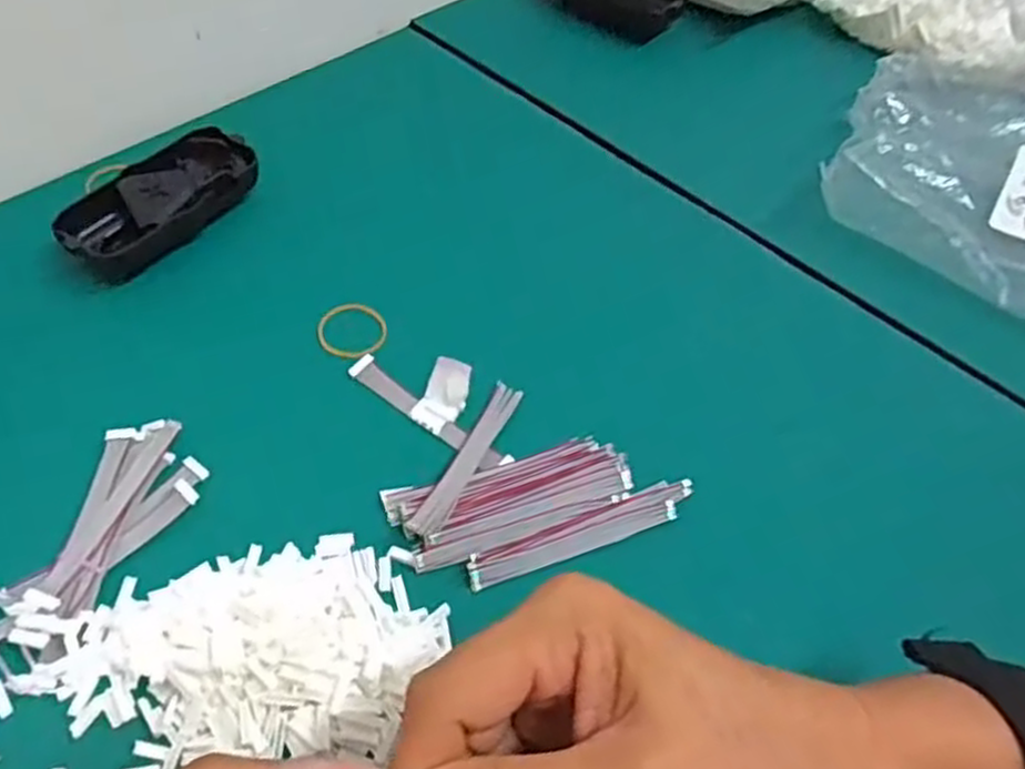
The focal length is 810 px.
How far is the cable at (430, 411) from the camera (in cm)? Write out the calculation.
Endpoints: (363, 355), (513, 461)
Real size ≈ 8.3 cm
Size in the image = √((513 - 363)² + (461 - 355)²) = 184 px
Depth = focal length × real size / size in the image = 810 × 8.3 / 184 = 36.5 cm
